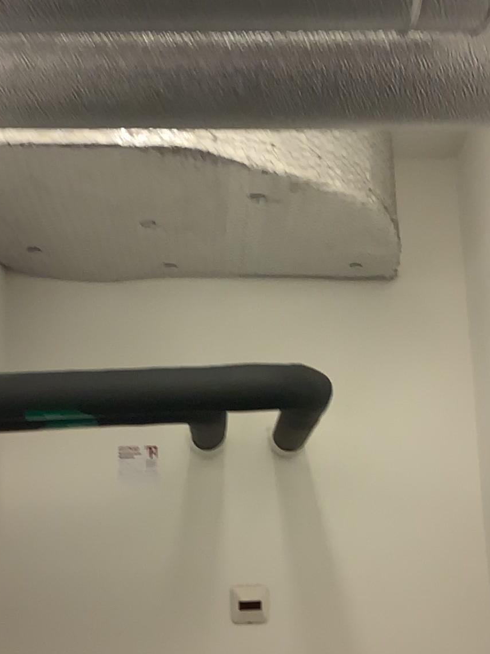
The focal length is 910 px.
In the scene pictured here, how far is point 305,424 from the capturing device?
1645 millimetres

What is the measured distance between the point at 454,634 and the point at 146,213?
1.25 m

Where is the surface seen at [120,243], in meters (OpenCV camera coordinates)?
(-0.28, -0.19, 2.09)

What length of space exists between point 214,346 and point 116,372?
0.76 metres

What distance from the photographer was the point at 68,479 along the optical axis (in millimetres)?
2225

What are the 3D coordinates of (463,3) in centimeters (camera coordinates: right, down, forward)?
(19, -27, 78)

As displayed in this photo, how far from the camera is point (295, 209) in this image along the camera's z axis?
6.25 feet

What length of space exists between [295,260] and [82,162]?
0.72m

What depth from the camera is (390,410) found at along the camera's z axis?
232 cm

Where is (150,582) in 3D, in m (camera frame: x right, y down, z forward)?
(-0.23, 0.62, 2.18)

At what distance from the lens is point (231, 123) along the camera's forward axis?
0.98 metres

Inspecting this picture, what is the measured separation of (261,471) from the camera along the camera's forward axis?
88.5 inches

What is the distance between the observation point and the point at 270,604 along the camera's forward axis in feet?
7.18

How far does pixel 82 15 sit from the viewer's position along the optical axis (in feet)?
2.71

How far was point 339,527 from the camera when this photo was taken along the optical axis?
224 centimetres

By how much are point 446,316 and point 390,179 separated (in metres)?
0.41
